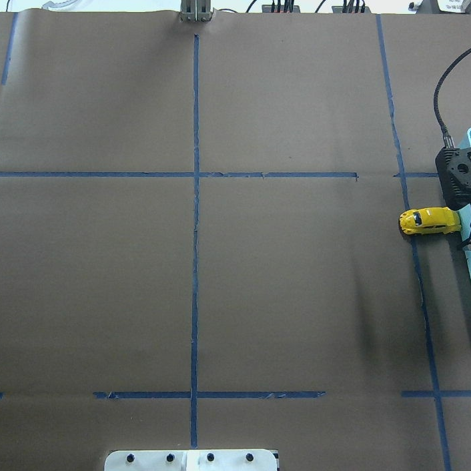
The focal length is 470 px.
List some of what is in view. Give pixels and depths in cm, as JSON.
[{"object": "aluminium frame post", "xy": [195, 6], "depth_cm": 99.3}]
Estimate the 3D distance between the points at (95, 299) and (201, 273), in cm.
19.0
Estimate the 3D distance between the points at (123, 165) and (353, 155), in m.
0.451
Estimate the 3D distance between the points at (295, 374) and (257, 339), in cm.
8.2
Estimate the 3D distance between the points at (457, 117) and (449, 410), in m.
0.567
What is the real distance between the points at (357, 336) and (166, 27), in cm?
75.3
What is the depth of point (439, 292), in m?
0.820
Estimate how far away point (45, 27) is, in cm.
101.8
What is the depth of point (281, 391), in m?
0.761
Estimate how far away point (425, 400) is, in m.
0.757
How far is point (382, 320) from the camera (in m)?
0.799
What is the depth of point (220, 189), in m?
0.887
